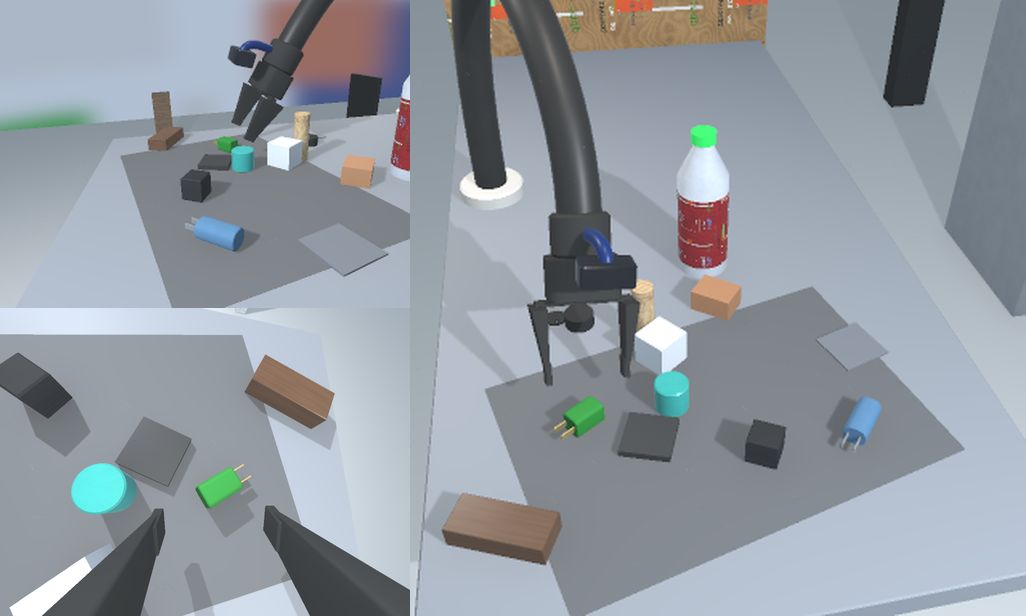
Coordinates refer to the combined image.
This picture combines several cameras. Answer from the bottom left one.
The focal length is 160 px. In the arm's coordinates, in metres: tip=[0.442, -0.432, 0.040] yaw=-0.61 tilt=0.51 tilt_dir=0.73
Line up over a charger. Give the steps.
Charger: at (219, 487)
Where the gripper would land: (206, 516)
Offset right in the picture ≈ 0.009 m
Offset up in the picture ≈ 0.024 m
Picture right, in the arm's axes = (cos(yaw), sin(yaw)) = (cos(-0.61), sin(-0.61)) = (0.820, -0.573)
Picture up, in the arm's axes = (-sin(yaw), cos(yaw)) = (0.573, 0.820)
Move = offset right × picture right + offset up × picture up = 0.009 × (0.820, -0.573) + 0.024 × (0.573, 0.820) = (0.021, 0.015) m
New position = tip + move = (0.442, -0.432) + (0.021, 0.015) = (0.463, -0.417) m
Distance to move = √(0.021² + 0.015²) = 0.026 m
Lined up to begin with (within 0.02 m)? 0.026 ≥ 0.02, so no
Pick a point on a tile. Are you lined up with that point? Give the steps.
Tile: at (154, 451)
Where the gripper would land: (206, 516)
Offset right in the picture ≈ -0.050 m
Offset up in the picture ≈ 0.060 m
Picture right, in the arm's axes = (cos(yaw), sin(yaw)) = (cos(-0.61), sin(-0.61)) = (0.820, -0.573)
Picture up, in the arm's axes = (-sin(yaw), cos(yaw)) = (0.573, 0.820)
Move = offset right × picture right + offset up × picture up = -0.050 × (0.820, -0.573) + 0.060 × (0.573, 0.820) = (-0.007, 0.078) m
New position = tip + move = (0.442, -0.432) + (-0.007, 0.078) = (0.435, -0.354) m
Distance to move = √((-0.007)² + 0.078²) = 0.078 m
Lined up (within 0.02 m)? 0.078 ≥ 0.02, so no
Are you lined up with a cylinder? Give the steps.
Cylinder: at (103, 489)
Where the gripper would land: (206, 516)
Offset right in the picture ≈ -0.079 m
Offset up in the picture ≈ 0.023 m
Picture right, in the arm's axes = (cos(yaw), sin(yaw)) = (cos(-0.61), sin(-0.61)) = (0.820, -0.573)
Picture up, in the arm's axes = (-sin(yaw), cos(yaw)) = (0.573, 0.820)
Move = offset right × picture right + offset up × picture up = -0.079 × (0.820, -0.573) + 0.023 × (0.573, 0.820) = (-0.052, 0.064) m
New position = tip + move = (0.442, -0.432) + (-0.052, 0.064) = (0.390, -0.368) m
Distance to move = √((-0.052)² + 0.064²) = 0.082 m
Lined up (within 0.02 m)? 0.082 ≥ 0.02, so no
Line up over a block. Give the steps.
Block: at (290, 393)
Where the gripper would land: (206, 516)
Offset right in the picture ≈ 0.093 m
Offset up in the picture ≈ 0.126 m
Picture right, in the arm's axes = (cos(yaw), sin(yaw)) = (cos(-0.61), sin(-0.61)) = (0.820, -0.573)
Picture up, in the arm's axes = (-sin(yaw), cos(yaw)) = (0.573, 0.820)
Move = offset right × picture right + offset up × picture up = 0.093 × (0.820, -0.573) + 0.126 × (0.573, 0.820) = (0.148, 0.050) m
New position = tip + move = (0.442, -0.432) + (0.148, 0.050) = (0.590, -0.382) m
Distance to move = √(0.148² + 0.050²) = 0.156 m
Lined up to begin with (within 0.02 m)? 0.156 ≥ 0.02, so no
